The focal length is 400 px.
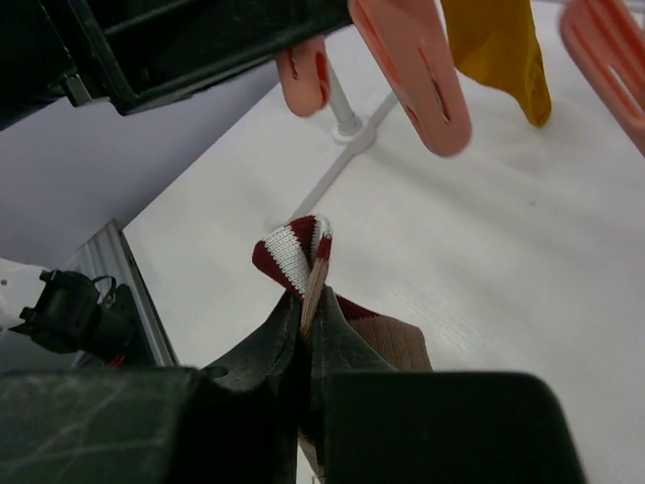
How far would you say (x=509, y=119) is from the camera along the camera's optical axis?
465 millimetres

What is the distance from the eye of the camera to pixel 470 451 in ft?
0.098

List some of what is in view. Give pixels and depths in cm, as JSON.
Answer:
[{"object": "brown sock", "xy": [292, 252], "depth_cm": 13.1}]

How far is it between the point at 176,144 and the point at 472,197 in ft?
1.806

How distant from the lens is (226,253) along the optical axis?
0.565m

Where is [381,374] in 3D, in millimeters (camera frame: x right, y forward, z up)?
(5, 34, -11)

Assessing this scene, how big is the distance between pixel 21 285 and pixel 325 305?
462 mm

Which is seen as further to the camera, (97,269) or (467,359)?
(97,269)

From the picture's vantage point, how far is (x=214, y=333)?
1.633ft

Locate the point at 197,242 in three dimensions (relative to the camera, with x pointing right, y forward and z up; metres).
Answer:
(-0.194, 0.607, 0.004)

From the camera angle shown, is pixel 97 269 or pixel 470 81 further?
pixel 97 269

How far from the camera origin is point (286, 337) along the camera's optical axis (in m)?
0.096

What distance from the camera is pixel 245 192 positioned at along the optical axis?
2.031 ft

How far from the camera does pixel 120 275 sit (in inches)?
25.27

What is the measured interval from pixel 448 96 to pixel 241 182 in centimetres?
54.8

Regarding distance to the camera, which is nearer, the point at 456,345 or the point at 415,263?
the point at 456,345

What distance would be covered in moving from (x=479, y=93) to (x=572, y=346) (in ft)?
1.097

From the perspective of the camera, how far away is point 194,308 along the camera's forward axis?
0.536 meters
